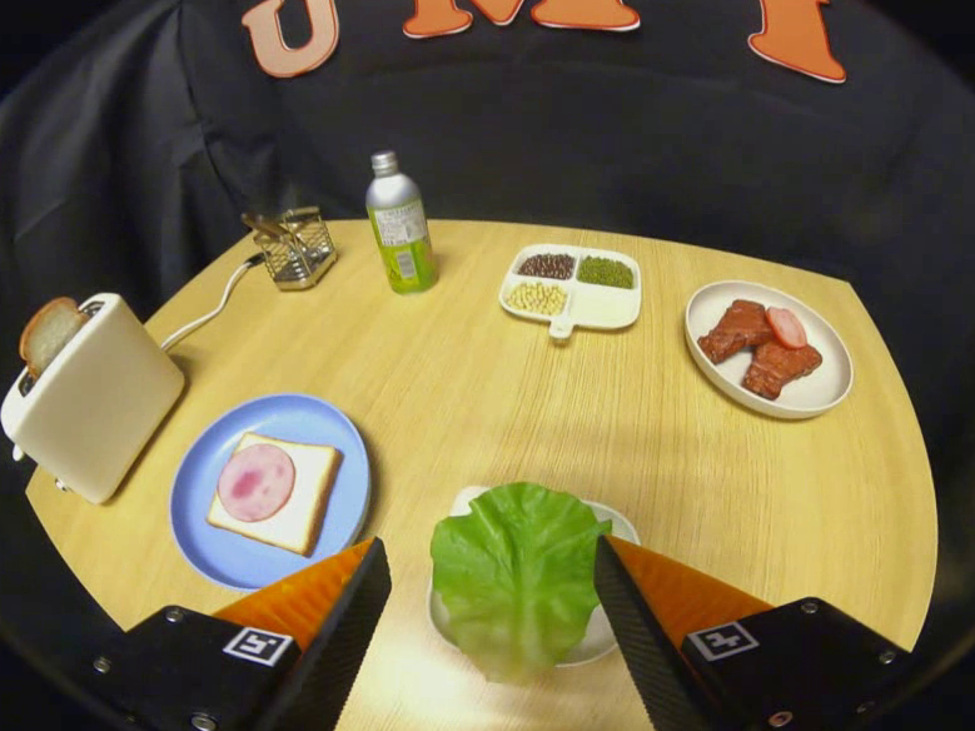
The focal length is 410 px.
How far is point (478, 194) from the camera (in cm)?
67.1
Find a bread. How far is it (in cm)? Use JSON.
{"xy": [289, 531], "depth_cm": 26.2}
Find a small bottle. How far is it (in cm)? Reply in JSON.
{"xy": [396, 209], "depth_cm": 39.6}
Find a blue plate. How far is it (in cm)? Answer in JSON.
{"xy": [239, 562], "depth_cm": 25.1}
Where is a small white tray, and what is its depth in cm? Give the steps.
Location: (601, 306)
Endpoints: (500, 286), (640, 301)
Apparent size = √((640 - 500)² + (301 - 286)²) = 141 px
Physical size ≈ 16.1 cm
Distance from the camera = focal length · physical size / apparent size = 410 · 16.1 / 141 = 46.8 cm
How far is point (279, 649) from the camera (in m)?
0.06
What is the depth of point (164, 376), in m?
0.37
